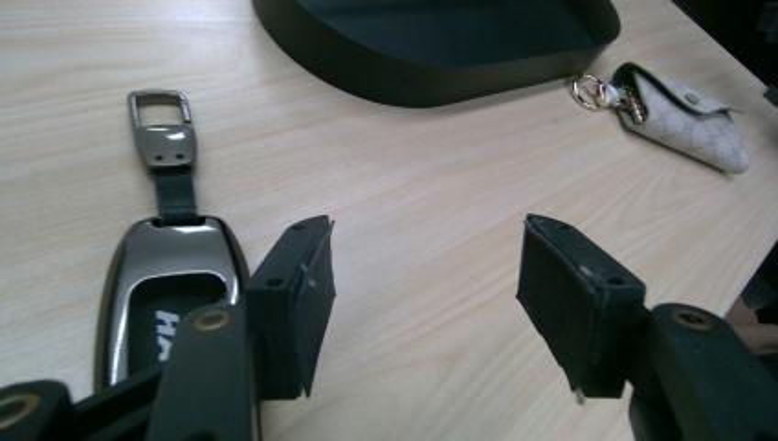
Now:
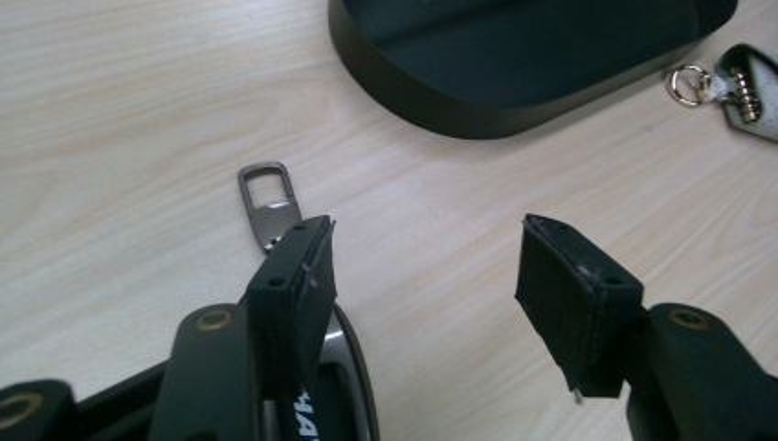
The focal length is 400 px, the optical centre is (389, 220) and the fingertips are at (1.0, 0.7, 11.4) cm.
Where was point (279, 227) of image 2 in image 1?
[169, 149]
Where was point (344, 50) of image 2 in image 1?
[266, 13]
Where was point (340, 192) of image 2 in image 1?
[246, 131]
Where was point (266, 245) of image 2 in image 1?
[152, 164]
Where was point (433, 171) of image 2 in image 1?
[348, 126]
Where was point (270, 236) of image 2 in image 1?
[155, 153]
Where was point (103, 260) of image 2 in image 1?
out of view
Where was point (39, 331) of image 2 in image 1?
out of view
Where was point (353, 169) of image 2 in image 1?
[262, 113]
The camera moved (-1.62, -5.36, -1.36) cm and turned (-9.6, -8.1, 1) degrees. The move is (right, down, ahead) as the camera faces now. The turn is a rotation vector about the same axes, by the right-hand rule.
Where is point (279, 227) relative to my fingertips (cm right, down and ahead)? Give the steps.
Same point in image 1: (169, 149)
Lens distortion: small
With the camera's turn undone = (169, 149) rotated by (9.6, 8.1, -1) degrees = (229, 88)
Disparity in y = 88 - 227 = -139 px
Pixels from centre = 88 - 220 = -132 px
Depth = (focal length * move down - pixels from centre * move ahead) / disparity = (400 * (-5.36) - (-132) * (-1.36)) / (-139) = (-2144 - 179.52) / (-139) = -2323.52 / (-139) = 16.7 cm
Right of the camera = (x - centre x) * depth / focal length = (279 - 389) * 16.7 / 400 = -4.6 cm
Down from the camera = (y - centre y) * depth / focal length = (227 - 220) * 16.7 / 400 = 0.3 cm
From the fingertips = (right, down, depth) - fingertips = (-4.6, 0.3, 16.7) - (1.0, 0.7, 11.4) = (-5.6, -0.4, 5.3) cm
Between the fingers? no
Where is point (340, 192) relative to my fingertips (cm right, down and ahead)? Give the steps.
Same point in image 1: (246, 131)
Lens distortion: small
With the camera's turn undone = (246, 131) rotated by (9.6, 8.1, -1) degrees = (299, 65)
Disparity in y = 65 - 192 = -127 px
Pixels from centre = 65 - 220 = -155 px
Depth = (focal length * move down - pixels from centre * move ahead) / disparity = (400 * (-5.36) - (-155) * (-1.36)) / (-127) = (-2144 - 210.8) / (-127) = -2354.8 / (-127) = 18.5 cm
Right of the camera = (x - centre x) * depth / focal length = (340 - 389) * 18.5 / 400 = -2.3 cm
Down from the camera = (y - centre y) * depth / focal length = (192 - 220) * 18.5 / 400 = -1.3 cm
From the fingertips = (right, down, depth) - fingertips = (-2.3, -1.3, 18.5) - (1.0, 0.7, 11.4) = (-3.3, -2.0, 7.1) cm
Between the fingers? no
